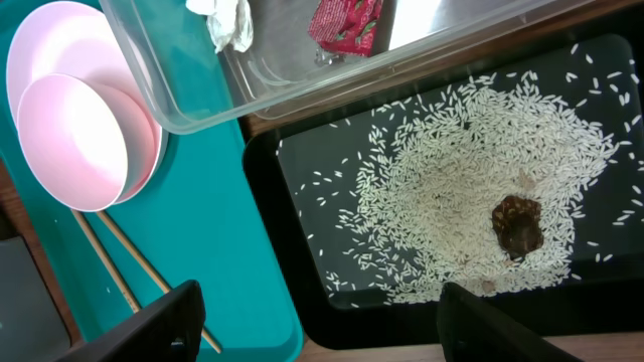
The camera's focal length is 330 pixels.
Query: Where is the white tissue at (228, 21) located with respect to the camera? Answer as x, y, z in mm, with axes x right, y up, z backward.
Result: [-64, 113, -232]
